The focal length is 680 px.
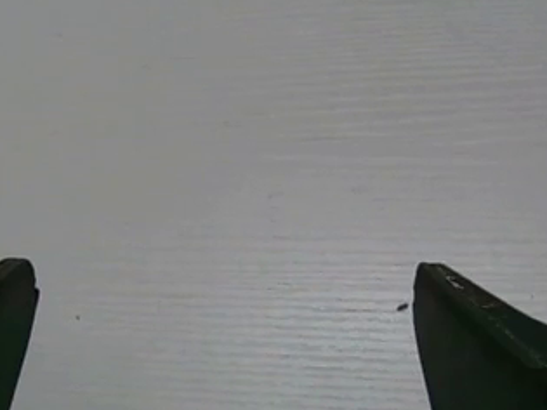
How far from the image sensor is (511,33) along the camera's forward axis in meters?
0.266

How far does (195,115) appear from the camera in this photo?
255 mm

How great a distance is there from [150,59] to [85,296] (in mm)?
98

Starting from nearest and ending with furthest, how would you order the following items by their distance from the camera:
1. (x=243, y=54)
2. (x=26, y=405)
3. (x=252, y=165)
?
(x=26, y=405), (x=252, y=165), (x=243, y=54)

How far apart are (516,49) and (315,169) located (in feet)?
0.305

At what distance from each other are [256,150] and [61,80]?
0.083 meters

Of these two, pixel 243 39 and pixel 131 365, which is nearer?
pixel 131 365

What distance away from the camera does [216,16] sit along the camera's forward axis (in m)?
0.274

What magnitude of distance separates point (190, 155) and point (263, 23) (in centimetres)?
6.5

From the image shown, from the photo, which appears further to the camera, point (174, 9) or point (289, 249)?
point (174, 9)

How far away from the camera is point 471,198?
0.777 ft

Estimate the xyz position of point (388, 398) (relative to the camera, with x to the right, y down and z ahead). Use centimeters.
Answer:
(3.5, 5.9, 20.9)

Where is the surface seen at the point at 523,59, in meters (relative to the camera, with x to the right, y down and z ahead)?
(0.094, -0.055, 0.261)

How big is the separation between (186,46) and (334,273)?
110 mm

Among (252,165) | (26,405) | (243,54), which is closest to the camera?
(26,405)

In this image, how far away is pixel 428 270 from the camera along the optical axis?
143mm

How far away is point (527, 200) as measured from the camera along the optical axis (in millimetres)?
236

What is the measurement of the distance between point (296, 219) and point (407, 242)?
38 mm

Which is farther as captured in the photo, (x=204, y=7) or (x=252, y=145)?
(x=204, y=7)

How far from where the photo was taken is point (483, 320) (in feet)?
0.355

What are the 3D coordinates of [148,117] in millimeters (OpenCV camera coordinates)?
(-47, -33, 255)

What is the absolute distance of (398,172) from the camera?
24.2 centimetres

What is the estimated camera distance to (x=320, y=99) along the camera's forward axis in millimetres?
256
